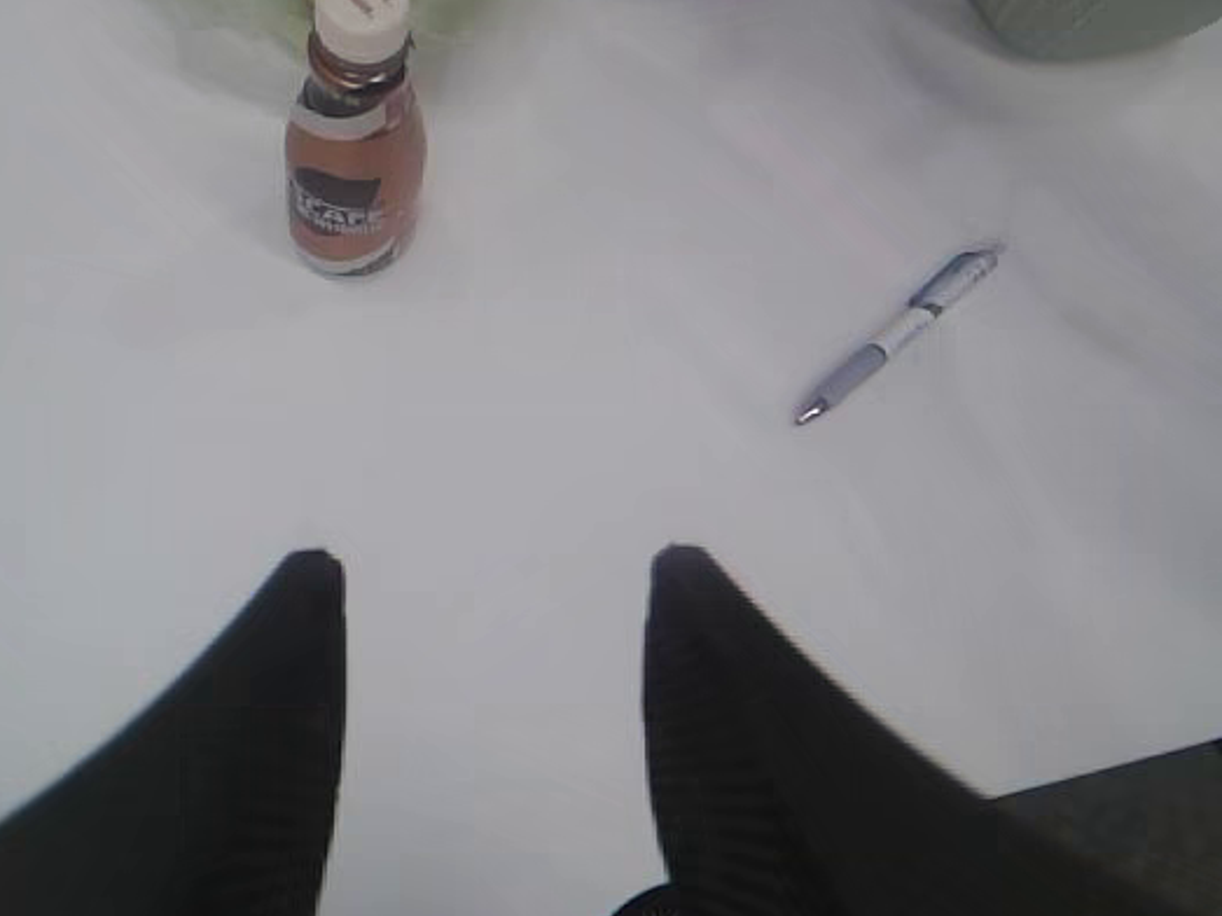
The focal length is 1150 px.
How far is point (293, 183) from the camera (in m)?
0.47
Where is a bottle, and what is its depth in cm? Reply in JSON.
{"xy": [358, 146], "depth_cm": 43.0}
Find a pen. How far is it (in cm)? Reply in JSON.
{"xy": [970, 267], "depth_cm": 55.5}
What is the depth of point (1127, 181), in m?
0.60
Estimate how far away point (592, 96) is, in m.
0.58
